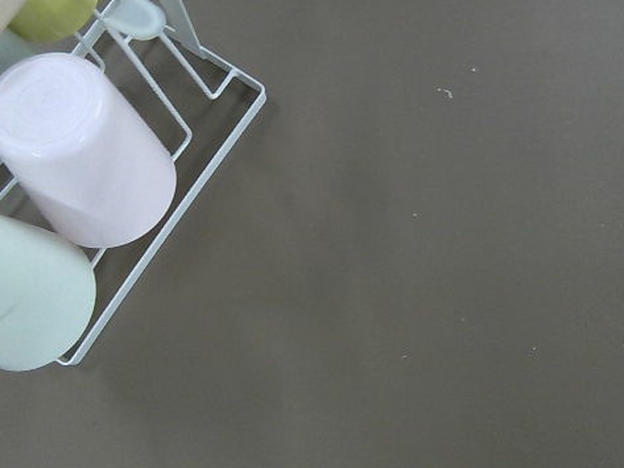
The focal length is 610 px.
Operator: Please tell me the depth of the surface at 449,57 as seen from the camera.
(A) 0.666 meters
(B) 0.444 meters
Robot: B
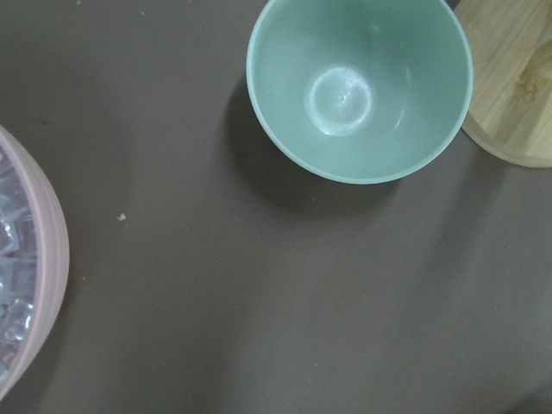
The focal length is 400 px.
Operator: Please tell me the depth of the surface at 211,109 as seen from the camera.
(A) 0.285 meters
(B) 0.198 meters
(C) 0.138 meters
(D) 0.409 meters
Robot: A
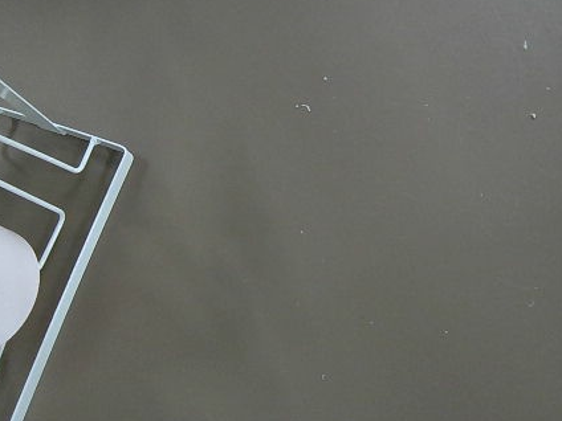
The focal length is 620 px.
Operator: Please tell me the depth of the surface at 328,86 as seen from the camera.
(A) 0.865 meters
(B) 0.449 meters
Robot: B
